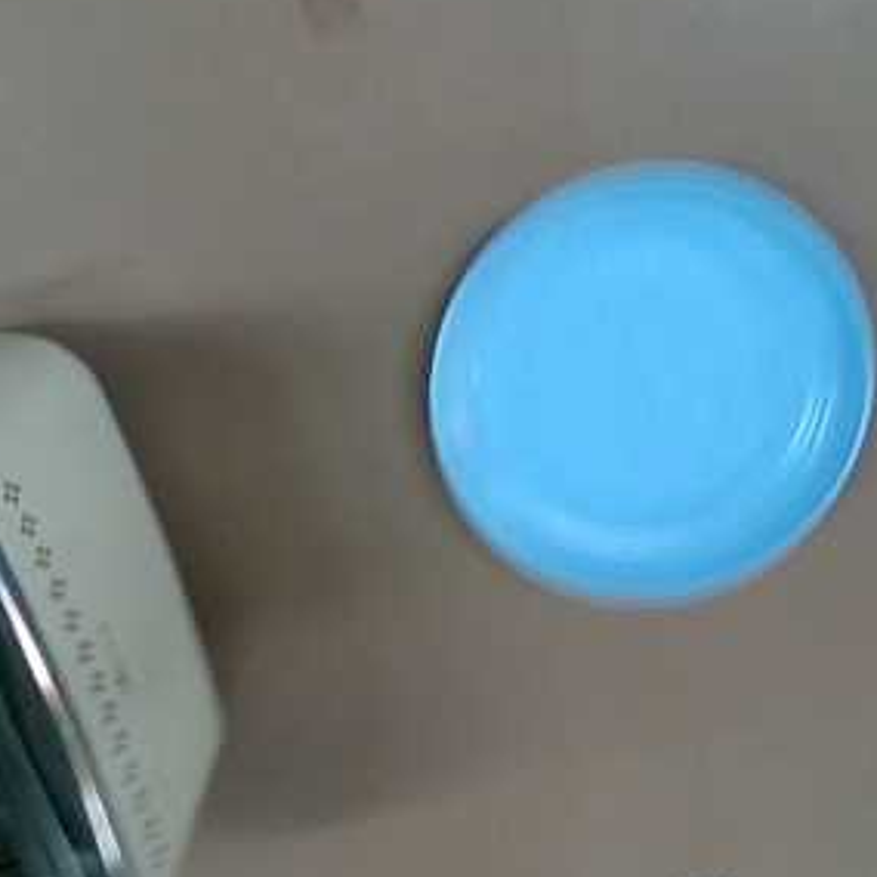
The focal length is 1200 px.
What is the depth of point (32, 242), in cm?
55.0
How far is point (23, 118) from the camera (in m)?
0.534
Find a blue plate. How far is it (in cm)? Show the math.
Pixel: (656, 341)
Edges: (433, 382), (872, 382)
Size in pixels = 872 − 433 = 439 px
True size ≈ 19.9 cm
Distance = focal length × true size ÷ size in pixels = 1200 × 19.9 ÷ 439 = 54.4 cm
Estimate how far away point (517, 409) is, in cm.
55.9
